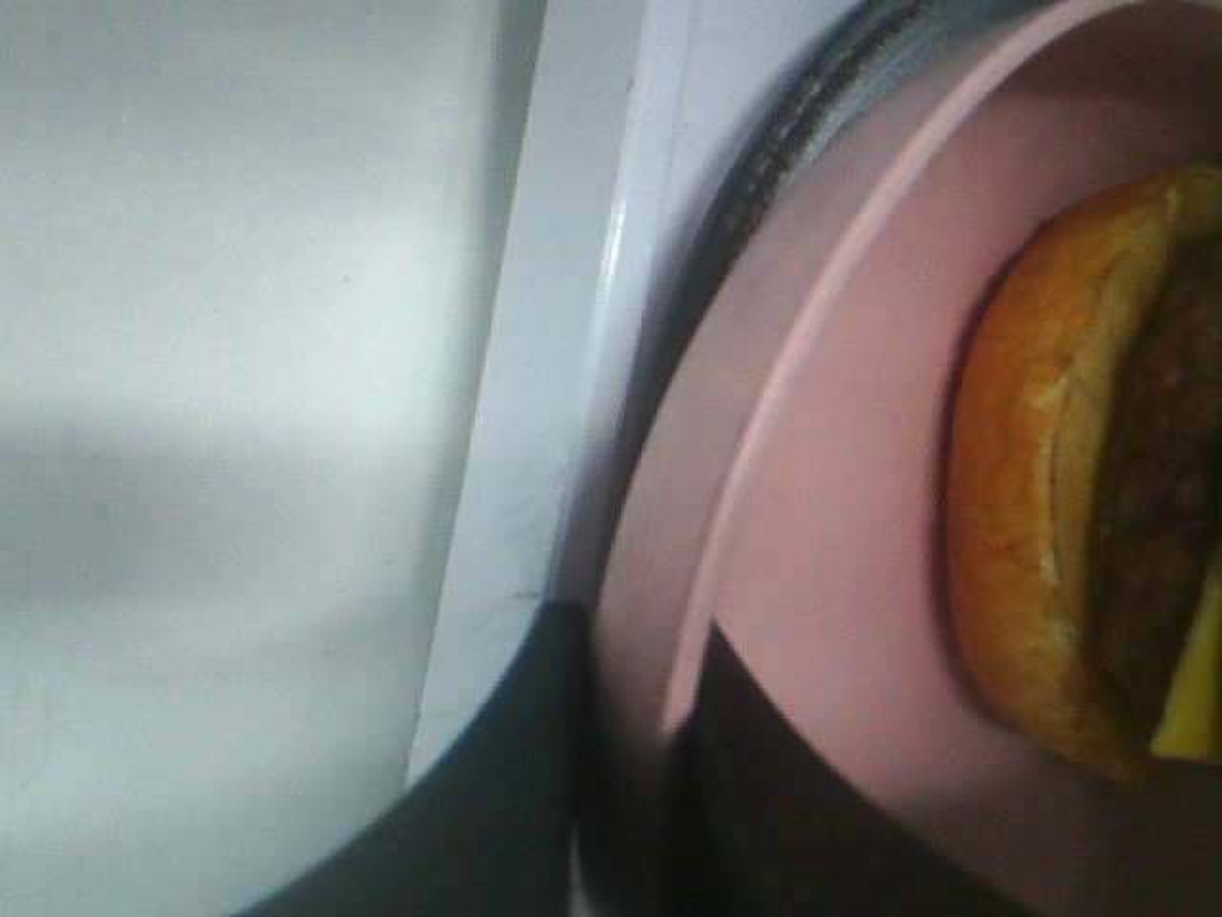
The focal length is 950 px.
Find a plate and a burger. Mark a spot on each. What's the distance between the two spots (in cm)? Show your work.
Plate: at (821, 478), depth: about 14.2 cm
Burger: at (1070, 516), depth: about 14.1 cm
Gap across the image: about 3.6 cm
Depth gap = 14.2 - 14.1 = 0.1 cm
Total distance = sqrt(gap across the image^2 + depth gap^2) = sqrt(3.6^2 + 0.1^2) = 3.6 cm
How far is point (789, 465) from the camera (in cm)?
13.7
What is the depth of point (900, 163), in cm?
9.1
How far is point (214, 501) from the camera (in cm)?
14.6
